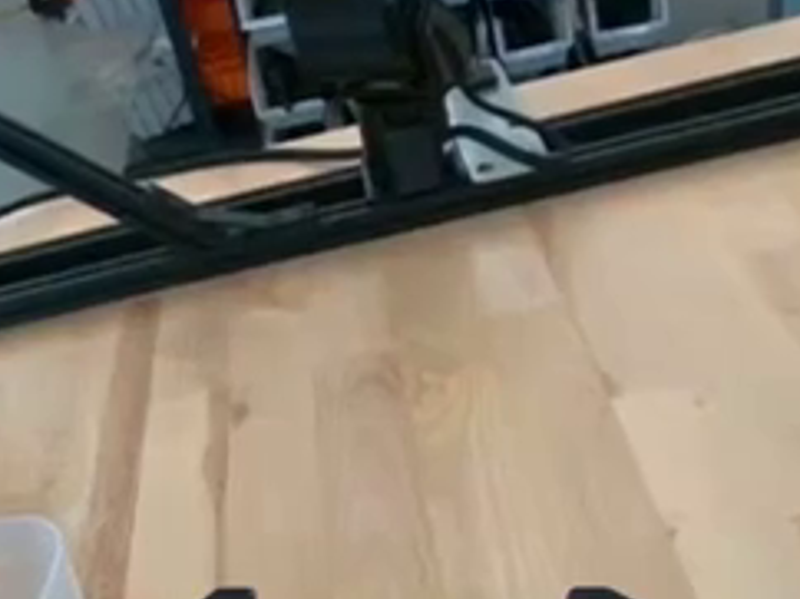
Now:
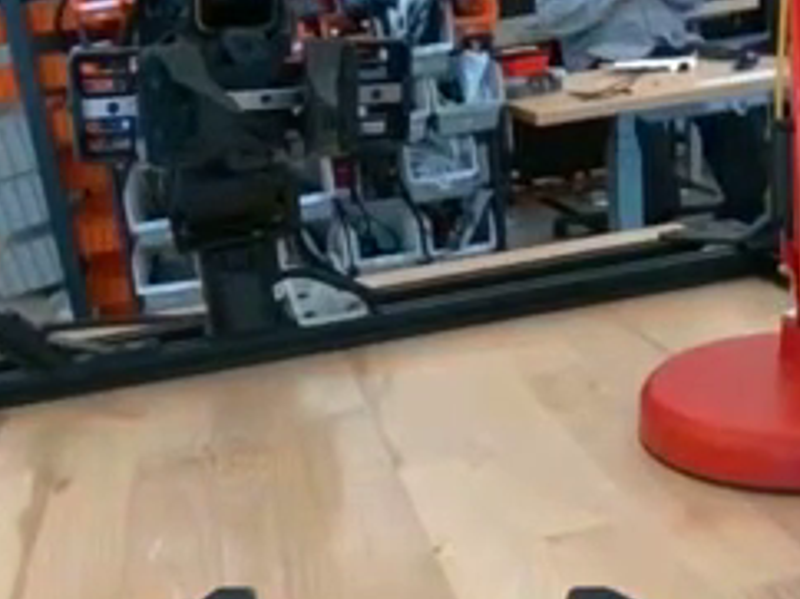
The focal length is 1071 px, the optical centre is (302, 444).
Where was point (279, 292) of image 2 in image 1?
[449, 148]
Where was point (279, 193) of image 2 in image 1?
[438, 41]
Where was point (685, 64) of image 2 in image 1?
out of view
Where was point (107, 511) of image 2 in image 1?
[295, 453]
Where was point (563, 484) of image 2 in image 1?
out of view
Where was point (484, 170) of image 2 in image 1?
out of view
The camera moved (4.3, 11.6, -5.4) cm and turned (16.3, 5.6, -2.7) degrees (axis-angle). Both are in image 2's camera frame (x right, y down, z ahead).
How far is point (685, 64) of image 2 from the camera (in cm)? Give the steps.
Match in image 1: out of view, so can't triangulate
Estimated depth ≈ 261.6 cm
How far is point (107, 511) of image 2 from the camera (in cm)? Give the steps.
Match in image 1: (295, 453)
Lens distortion: small
With the camera's turn undone = (295, 453) rotated by (-16.3, -5.6, 2.7) degrees = (179, 765)
Shift in y = 765 - 511 = 254 px
Pixels from centre = 765 - 444 = 321 px
Depth = (focal length * move down - pixels from centre * move ahead) / shift = (1071 * 11.6 - 321 * (-5.4)) / 254 = (12423.6 - (-1733.4)) / 254 = 14157 / 254 = 55.7 cm
